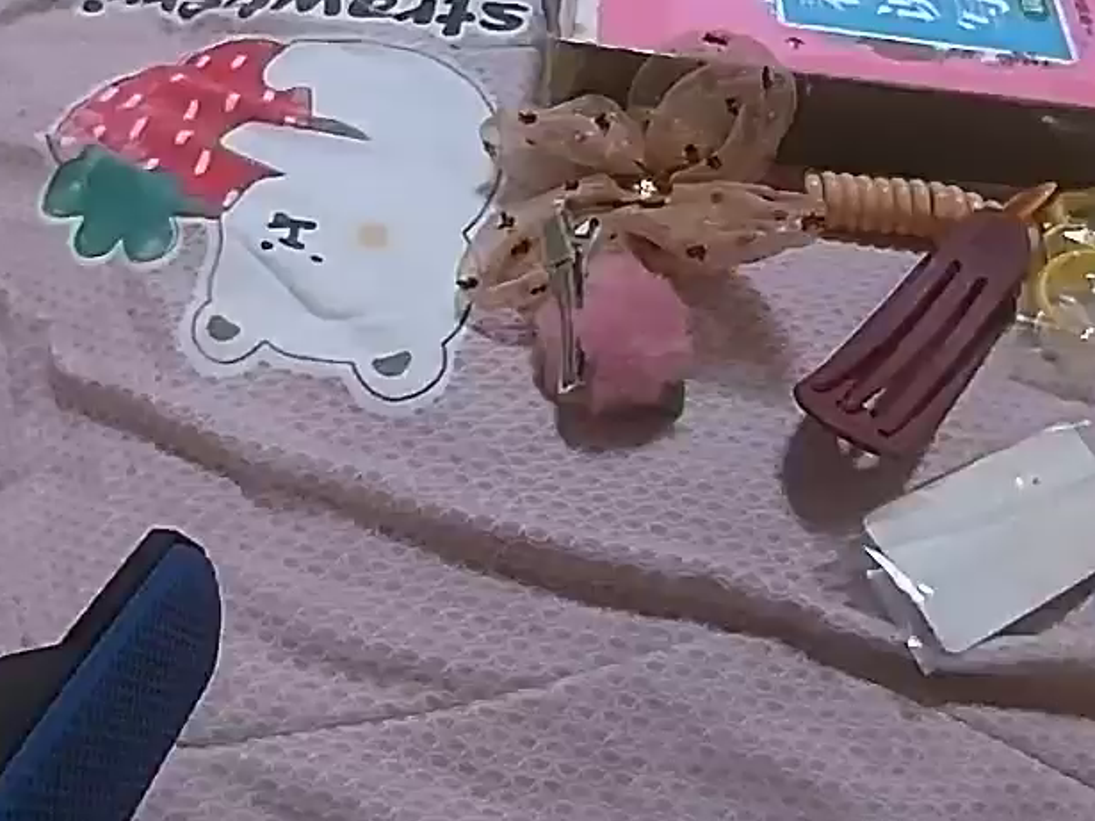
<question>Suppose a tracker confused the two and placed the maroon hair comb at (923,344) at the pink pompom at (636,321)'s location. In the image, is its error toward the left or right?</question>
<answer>left</answer>
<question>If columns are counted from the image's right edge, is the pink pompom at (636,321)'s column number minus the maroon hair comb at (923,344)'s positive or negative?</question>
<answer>positive</answer>
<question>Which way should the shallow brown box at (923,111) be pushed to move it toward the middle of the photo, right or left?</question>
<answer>left</answer>
